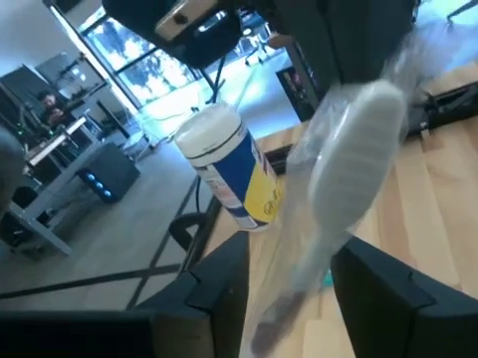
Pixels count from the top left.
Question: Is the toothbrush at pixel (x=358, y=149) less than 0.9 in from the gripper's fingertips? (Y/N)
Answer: N

